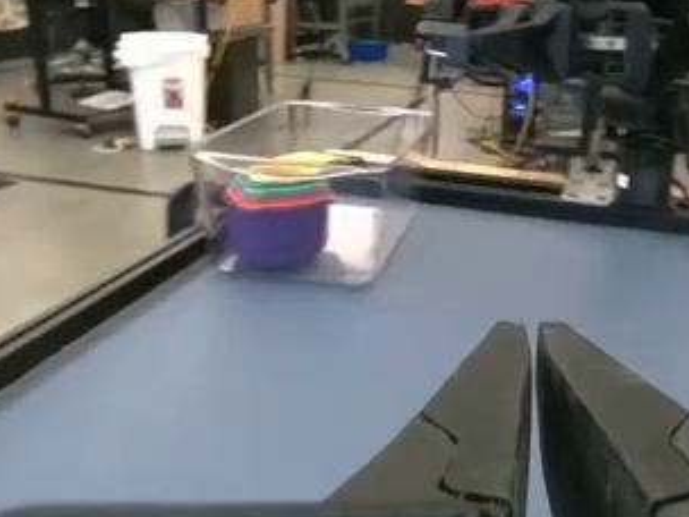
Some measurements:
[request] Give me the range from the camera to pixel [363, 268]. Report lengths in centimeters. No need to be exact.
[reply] The camera is 58 cm from pixel [363, 268].
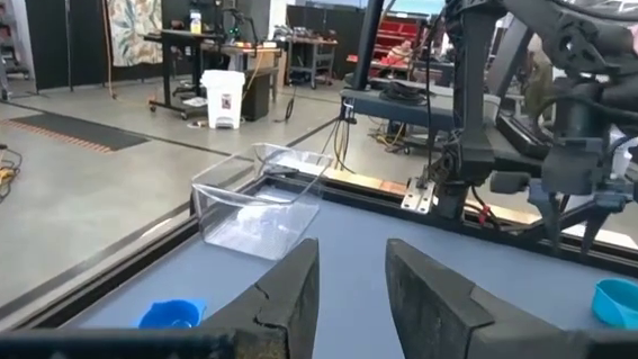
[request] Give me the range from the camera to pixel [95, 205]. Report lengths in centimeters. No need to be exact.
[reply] The camera is 232 cm from pixel [95, 205].
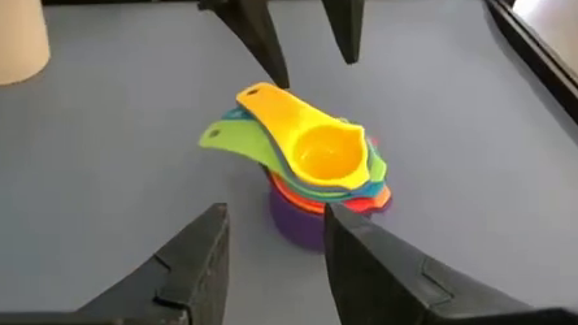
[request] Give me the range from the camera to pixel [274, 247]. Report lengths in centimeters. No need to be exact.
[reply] The camera is 32 cm from pixel [274, 247].
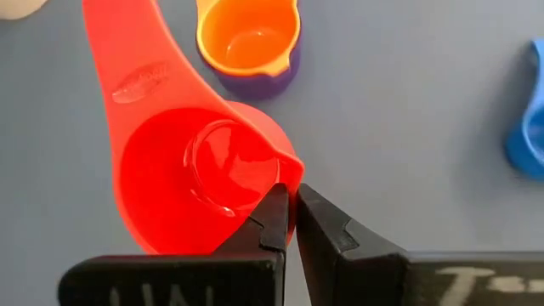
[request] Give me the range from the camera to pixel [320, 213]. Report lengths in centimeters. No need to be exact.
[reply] The camera is 8 cm from pixel [320, 213].
